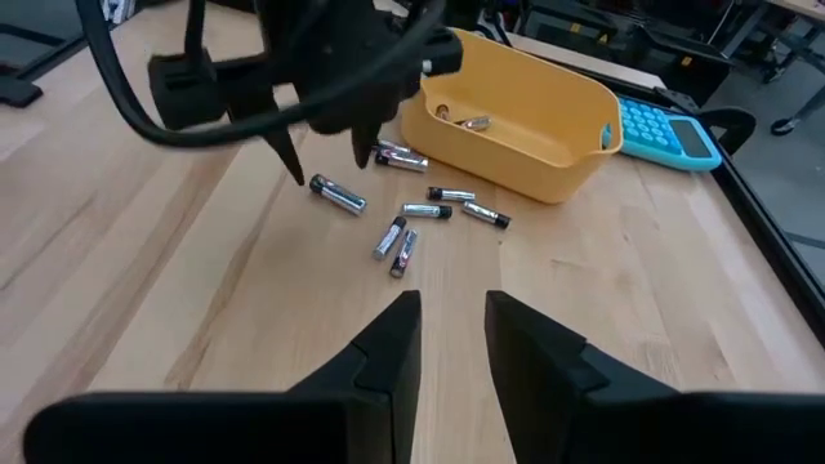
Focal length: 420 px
Would the gripper have to move left or right to meet the yellow plastic tray seen at (536, 128)? Return JSON. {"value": "right"}
Estimate the distance between the fingertips and the small dark battery seen at (410, 236). In centimeters, please. Return JSON. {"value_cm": 22.2}
What depth would a depth sensor at the camera report for the yellow plastic tray seen at (536, 128)? In centimeters, please. Return JSON. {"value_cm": 49.1}
